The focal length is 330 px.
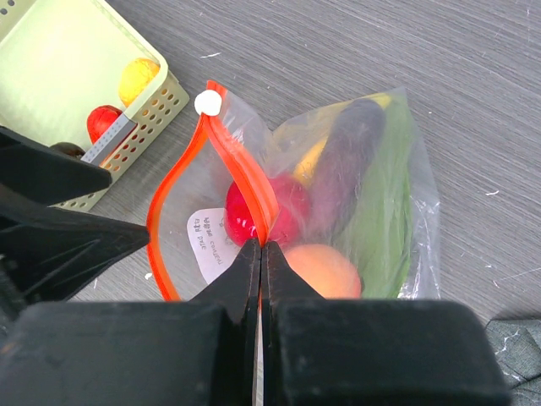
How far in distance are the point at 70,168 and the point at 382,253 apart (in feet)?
0.921

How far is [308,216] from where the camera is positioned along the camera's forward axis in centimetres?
33.2

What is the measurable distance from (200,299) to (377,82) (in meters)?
0.344

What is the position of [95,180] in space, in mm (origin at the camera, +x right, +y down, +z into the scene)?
(-132, -20, 256)

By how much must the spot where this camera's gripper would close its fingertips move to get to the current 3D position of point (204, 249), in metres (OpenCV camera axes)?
(-0.052, 0.019, 0.145)

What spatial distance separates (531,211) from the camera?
321mm

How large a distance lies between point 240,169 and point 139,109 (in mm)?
213

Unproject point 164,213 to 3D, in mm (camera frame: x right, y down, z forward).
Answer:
(-118, 8, 384)

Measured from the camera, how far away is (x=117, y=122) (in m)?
0.315

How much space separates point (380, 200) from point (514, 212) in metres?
0.130

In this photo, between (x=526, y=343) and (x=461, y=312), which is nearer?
(x=461, y=312)

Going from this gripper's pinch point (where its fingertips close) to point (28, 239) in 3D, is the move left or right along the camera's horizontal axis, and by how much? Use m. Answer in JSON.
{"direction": "left", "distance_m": 0.111}

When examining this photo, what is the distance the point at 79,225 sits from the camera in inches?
6.94

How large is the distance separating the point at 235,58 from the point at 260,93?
5.4 cm

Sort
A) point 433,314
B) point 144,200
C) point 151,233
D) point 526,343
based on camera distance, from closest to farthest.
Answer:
point 433,314, point 151,233, point 526,343, point 144,200

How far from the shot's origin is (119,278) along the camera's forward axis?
1.287ft

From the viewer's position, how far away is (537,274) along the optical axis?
31.6 cm

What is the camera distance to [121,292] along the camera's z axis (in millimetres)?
391

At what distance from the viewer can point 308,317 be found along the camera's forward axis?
3.4cm

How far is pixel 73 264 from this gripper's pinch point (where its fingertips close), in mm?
114

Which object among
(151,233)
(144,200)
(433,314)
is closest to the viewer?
(433,314)

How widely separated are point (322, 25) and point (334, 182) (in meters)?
0.182

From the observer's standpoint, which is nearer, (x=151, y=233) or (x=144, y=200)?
(x=151, y=233)

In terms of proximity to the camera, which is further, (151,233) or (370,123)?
(370,123)

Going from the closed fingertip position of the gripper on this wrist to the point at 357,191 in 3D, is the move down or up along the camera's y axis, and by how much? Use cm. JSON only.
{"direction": "up", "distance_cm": 3.3}

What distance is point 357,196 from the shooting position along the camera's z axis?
33.8cm

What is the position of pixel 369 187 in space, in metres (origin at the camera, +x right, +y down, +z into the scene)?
(0.105, -0.020, 0.337)
